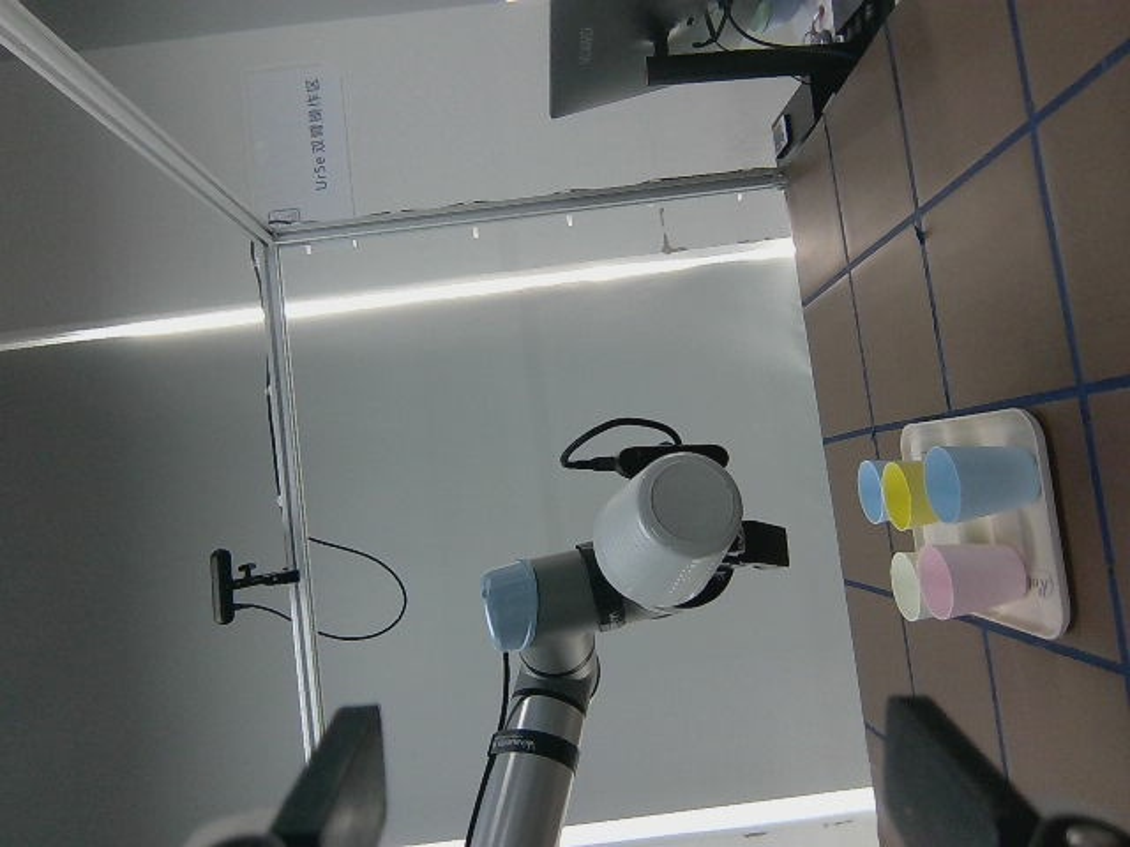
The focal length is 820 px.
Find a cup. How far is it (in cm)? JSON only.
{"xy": [966, 577], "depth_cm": 81.3}
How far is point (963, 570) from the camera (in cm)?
81.6
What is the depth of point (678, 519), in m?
0.512
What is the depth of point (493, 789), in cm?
72.0
